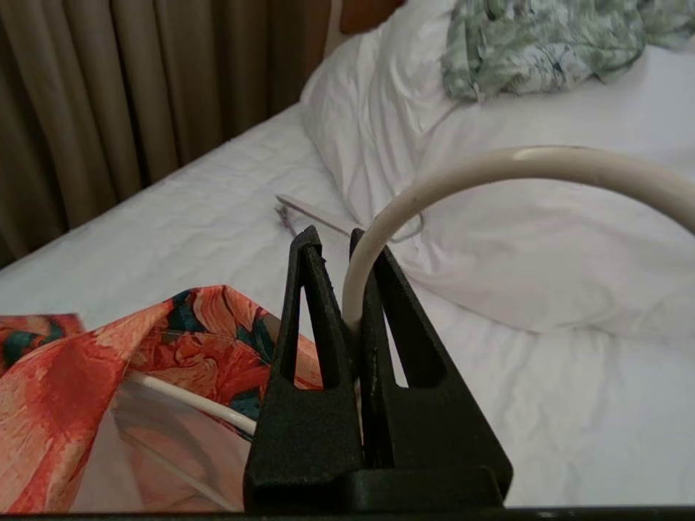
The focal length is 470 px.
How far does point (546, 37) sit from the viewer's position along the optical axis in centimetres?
78.9

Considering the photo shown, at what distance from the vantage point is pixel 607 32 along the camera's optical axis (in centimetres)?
80.3

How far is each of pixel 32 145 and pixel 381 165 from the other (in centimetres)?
117.6

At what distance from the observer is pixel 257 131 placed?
1.217m

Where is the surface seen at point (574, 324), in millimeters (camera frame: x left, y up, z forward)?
(-395, -112, 849)

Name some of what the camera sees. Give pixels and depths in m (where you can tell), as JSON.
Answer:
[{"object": "bed", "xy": [202, 231], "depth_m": 0.936}, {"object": "hanger", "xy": [535, 166]}, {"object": "shirt", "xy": [58, 406]}, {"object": "heaped duvet", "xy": [565, 253], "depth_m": 0.794}, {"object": "green-and-white garment", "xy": [535, 43], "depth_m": 0.788}]

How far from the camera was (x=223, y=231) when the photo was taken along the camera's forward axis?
94.5 centimetres

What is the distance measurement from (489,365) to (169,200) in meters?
0.723

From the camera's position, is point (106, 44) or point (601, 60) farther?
point (106, 44)

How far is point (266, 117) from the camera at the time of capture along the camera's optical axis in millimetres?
2003

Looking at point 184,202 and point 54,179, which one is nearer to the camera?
point 184,202

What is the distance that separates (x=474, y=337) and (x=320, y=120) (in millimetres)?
621

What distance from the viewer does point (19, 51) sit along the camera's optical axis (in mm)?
1214

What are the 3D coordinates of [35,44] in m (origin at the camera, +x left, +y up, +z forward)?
(0.853, 0.592, 1.188)

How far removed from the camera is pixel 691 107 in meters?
0.810

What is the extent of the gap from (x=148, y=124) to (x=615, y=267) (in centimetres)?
143.0

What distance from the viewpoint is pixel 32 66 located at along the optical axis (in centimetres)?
123.2

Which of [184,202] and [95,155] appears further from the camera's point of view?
[95,155]
